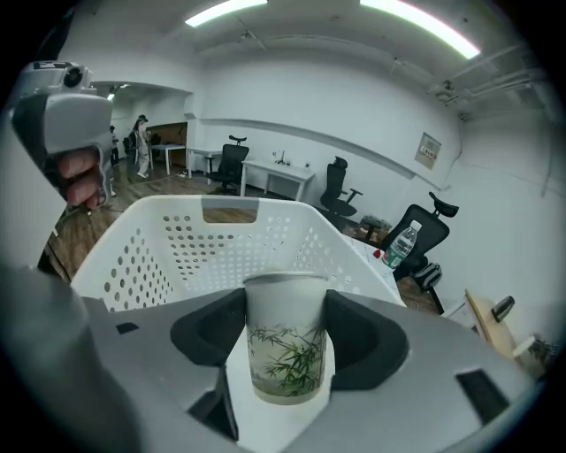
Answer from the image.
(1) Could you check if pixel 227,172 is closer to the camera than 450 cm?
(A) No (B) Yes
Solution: (B)
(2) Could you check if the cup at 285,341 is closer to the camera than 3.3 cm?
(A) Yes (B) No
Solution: (B)
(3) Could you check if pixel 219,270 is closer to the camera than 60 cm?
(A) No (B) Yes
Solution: (B)
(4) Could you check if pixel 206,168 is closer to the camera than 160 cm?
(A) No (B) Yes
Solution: (A)
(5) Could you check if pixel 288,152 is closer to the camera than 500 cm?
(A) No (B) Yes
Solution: (B)
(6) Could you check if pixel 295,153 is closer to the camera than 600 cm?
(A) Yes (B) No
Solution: (A)
